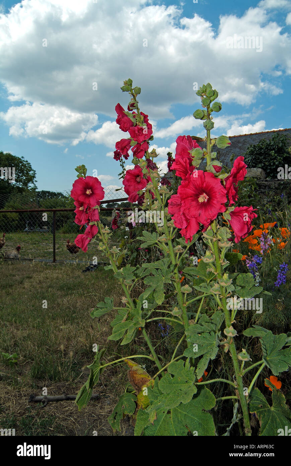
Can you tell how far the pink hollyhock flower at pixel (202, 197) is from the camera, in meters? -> 0.704 m
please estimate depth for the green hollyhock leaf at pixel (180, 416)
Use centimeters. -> 74.4 cm
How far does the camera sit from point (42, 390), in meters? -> 1.292 m
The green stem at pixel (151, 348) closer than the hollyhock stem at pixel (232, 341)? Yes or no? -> no
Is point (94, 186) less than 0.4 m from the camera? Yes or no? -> no
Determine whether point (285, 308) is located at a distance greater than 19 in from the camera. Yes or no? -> yes
